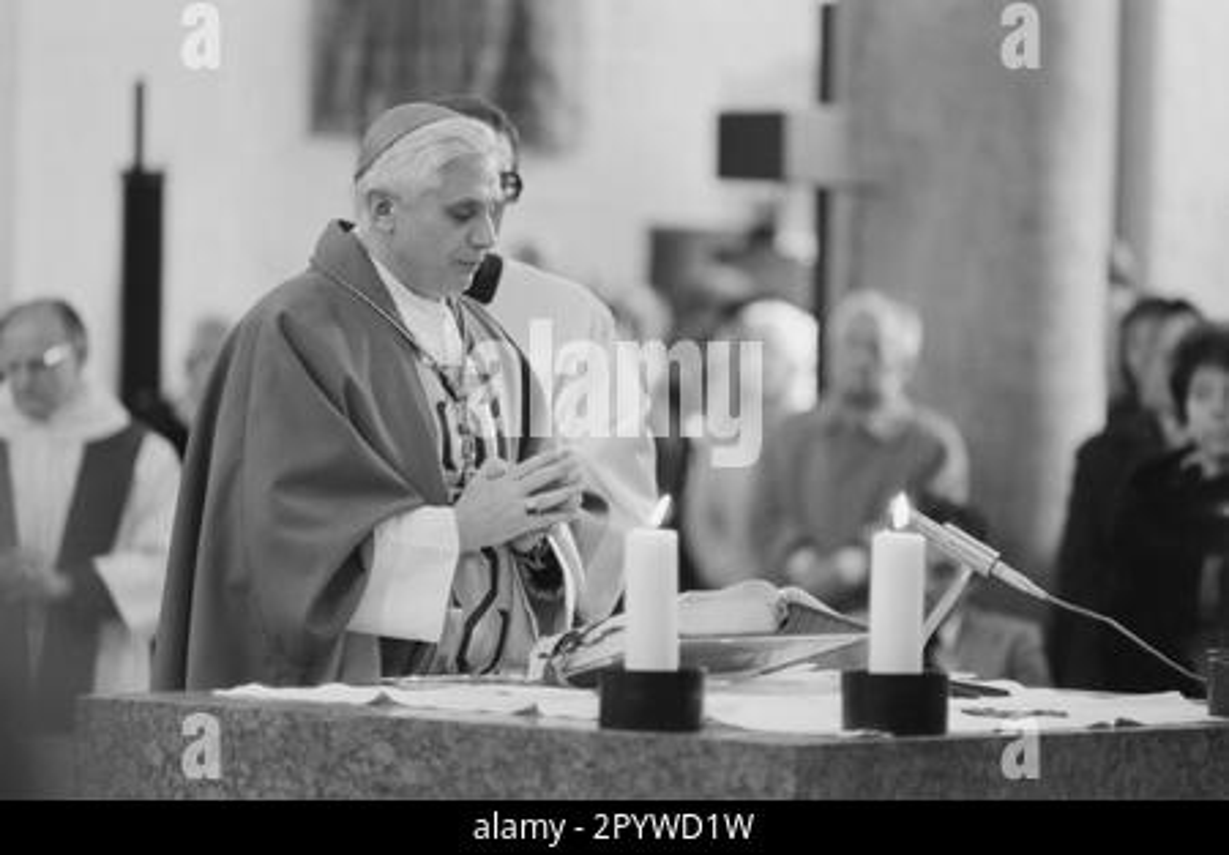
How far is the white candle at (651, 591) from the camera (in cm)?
780.5
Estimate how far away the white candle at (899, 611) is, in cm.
777.3
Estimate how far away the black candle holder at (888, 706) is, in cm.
776.6
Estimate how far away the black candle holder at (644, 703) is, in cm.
777.0
